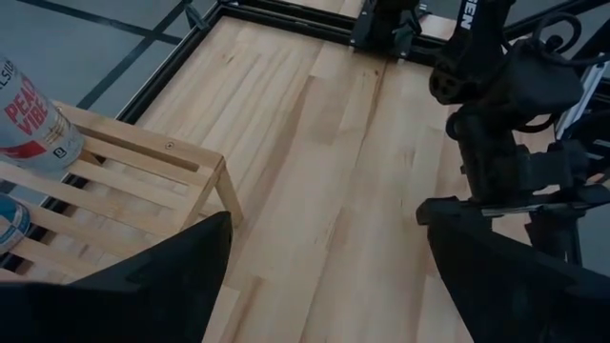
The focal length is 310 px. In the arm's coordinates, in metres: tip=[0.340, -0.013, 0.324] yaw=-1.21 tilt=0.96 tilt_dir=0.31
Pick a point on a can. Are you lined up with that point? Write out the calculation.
Can: pixel (41, 138)
Where the gripper would land, going straight down: (297, 341)
Offset right in the picture ≈ -0.232 m
Offset up in the picture ≈ 0.127 m
Picture right, in the arm's axes = (cos(yaw), sin(yaw)) = (cos(-1.21), sin(-1.21)) = (0.353, -0.936)
Picture up, in the arm's axes = (-sin(yaw), cos(yaw)) = (0.936, 0.353)
Move = offset right · picture right + offset up · picture up = -0.232 · (0.353, -0.936) + 0.127 · (0.936, 0.353) = (0.037, 0.262) m
Target = tip + move = (0.340, -0.013) + (0.037, 0.262) = (0.377, 0.249) m
Distance to move = √(0.037² + 0.262²) = 0.265 m
Lined up (within 0.02 m)? 0.265 ≥ 0.02, so no
